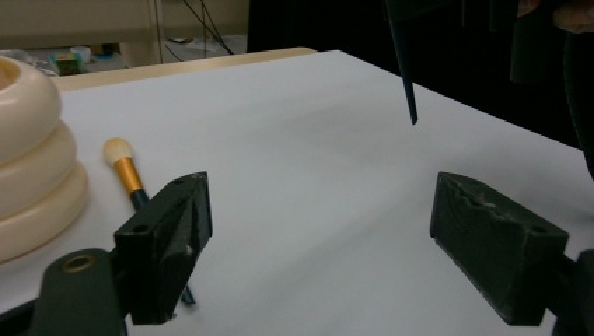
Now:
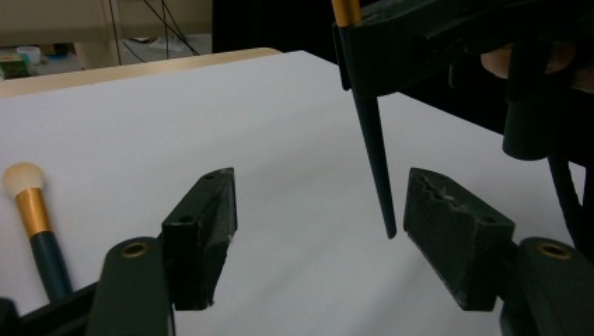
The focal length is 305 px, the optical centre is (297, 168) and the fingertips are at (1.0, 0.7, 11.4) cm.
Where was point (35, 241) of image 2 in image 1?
[134, 196]
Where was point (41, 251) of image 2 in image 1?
[139, 203]
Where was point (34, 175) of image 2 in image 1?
[125, 148]
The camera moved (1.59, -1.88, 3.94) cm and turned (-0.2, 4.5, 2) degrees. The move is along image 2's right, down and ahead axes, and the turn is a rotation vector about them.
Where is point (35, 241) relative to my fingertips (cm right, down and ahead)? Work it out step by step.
In image 1: (134, 196)
Lens distortion: small
Without the rotation = (134, 196) rotated by (0.2, -4.5, -2) degrees = (103, 203)
Disparity in x = 103 - 35 = 68 px
Pixels from centre = 103 - 297 = -194 px
Depth = (focal length * move right - pixels from centre * move ahead) / disparity = (305 * 1.59 - (-194) * 3.94) / 68 = (484.95 - (-764.36)) / 68 = 1249.31 / 68 = 18.4 cm
Right of the camera: about -16.0 cm
Down from the camera: about 4.5 cm
Offset = (right, down, depth) - fingertips = (-16.0, 4.5, 18.4) - (1.0, 0.7, 11.4) = (-17.0, 3.8, 7.0) cm
Between the fingers? no
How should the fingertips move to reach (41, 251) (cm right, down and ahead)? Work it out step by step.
In image 1: (139, 203)
Lens distortion: small
Without the rotation = (139, 203) rotated by (0.2, -4.5, -2) degrees = (109, 210)
Disparity in x = 109 - 41 = 68 px
Pixels from centre = 109 - 297 = -188 px
Depth = (focal length * move right - pixels from centre * move ahead) / disparity = (305 * 1.59 - (-188) * 3.94) / 68 = (484.95 - (-740.72)) / 68 = 1225.67 / 68 = 18.0 cm
Right of the camera: about -15.3 cm
Down from the camera: about 5.0 cm
Offset = (right, down, depth) - fingertips = (-15.3, 5.0, 18.0) - (1.0, 0.7, 11.4) = (-16.3, 4.3, 6.6) cm
Between the fingers? no
